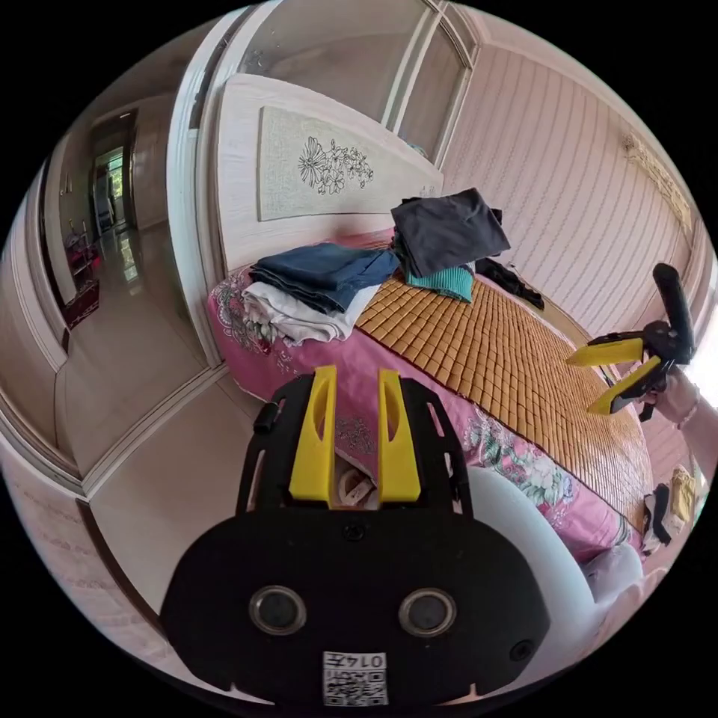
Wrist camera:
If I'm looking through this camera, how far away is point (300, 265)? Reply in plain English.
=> Measured from the camera, point (300, 265) is 45 cm away.
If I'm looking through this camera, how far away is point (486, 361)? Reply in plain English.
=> Measured from the camera, point (486, 361) is 50 cm away.
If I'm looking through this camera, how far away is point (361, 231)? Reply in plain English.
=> Measured from the camera, point (361, 231) is 100 cm away.
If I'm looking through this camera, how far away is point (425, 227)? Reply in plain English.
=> Measured from the camera, point (425, 227) is 60 cm away.
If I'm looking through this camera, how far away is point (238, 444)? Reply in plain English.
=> Measured from the camera, point (238, 444) is 77 cm away.
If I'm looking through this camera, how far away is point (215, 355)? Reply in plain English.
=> Measured from the camera, point (215, 355) is 90 cm away.
